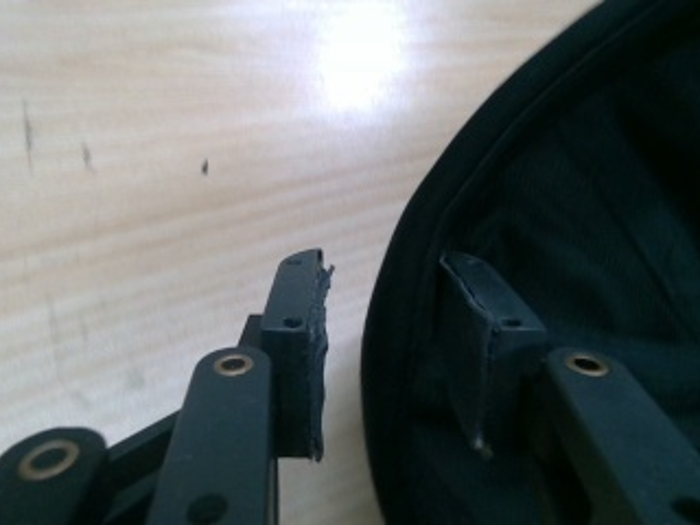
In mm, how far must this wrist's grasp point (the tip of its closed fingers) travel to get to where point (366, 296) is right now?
74

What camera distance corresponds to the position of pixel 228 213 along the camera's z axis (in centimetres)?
19.2

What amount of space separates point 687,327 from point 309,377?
0.158m

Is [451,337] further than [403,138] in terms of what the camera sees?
No

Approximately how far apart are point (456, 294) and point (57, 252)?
148 mm

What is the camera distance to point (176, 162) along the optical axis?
200mm

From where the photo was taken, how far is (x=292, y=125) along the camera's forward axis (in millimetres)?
227

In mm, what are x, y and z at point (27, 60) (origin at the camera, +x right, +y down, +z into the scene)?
(-151, -94, 214)

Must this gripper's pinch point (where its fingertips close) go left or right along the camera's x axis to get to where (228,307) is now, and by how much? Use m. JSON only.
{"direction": "left", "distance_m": 0.049}

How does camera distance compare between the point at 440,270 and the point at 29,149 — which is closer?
the point at 440,270

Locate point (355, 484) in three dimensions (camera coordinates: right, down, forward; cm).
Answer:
(0.2, 7.0, 14.8)

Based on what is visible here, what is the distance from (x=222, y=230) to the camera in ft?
0.614

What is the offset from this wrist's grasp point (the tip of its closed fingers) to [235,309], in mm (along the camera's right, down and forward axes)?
(-47, 15, 59)

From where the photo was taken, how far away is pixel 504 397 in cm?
7.8

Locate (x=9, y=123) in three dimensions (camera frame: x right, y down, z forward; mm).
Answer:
(-143, -59, 193)

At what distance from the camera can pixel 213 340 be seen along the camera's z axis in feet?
0.533

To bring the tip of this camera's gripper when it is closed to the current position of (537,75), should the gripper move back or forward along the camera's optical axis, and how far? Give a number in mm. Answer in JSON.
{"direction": "back", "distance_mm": 27}

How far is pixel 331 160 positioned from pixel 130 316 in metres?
0.111

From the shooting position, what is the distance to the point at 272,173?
0.683 ft

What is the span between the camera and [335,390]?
0.163 metres

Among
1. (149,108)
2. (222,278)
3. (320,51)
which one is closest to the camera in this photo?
(222,278)

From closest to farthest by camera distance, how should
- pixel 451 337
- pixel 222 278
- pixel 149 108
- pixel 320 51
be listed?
pixel 451 337 < pixel 222 278 < pixel 149 108 < pixel 320 51

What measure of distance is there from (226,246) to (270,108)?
0.275ft

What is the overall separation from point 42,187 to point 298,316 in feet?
0.507

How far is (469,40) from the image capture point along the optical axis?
0.987 ft

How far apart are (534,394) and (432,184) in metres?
0.042
